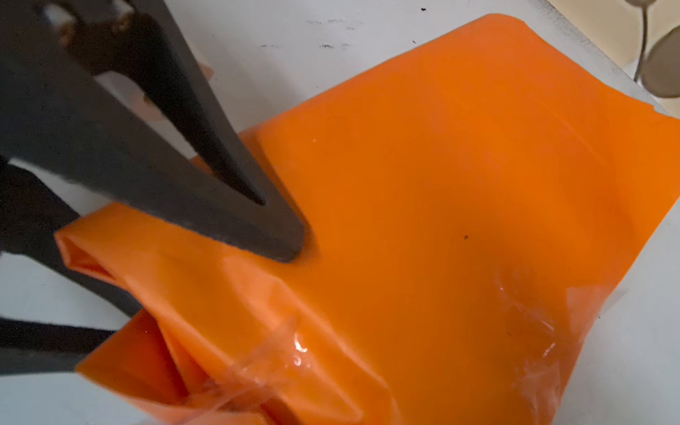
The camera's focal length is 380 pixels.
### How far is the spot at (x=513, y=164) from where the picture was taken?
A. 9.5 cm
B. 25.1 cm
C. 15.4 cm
C

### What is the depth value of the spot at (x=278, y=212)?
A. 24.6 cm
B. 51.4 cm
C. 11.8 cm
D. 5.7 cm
C

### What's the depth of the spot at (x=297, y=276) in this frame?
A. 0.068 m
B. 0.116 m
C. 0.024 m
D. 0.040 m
B

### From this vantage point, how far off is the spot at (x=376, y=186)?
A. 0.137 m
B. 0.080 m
A

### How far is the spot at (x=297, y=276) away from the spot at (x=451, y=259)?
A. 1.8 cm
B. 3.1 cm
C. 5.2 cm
C

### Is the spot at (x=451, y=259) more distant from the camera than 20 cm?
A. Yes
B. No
B

